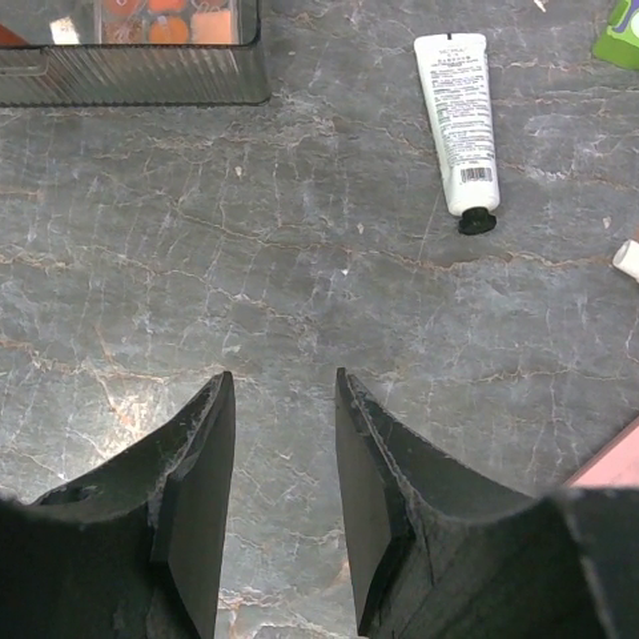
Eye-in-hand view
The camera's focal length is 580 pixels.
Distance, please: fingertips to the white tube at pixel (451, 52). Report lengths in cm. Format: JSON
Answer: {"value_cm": 23.8}
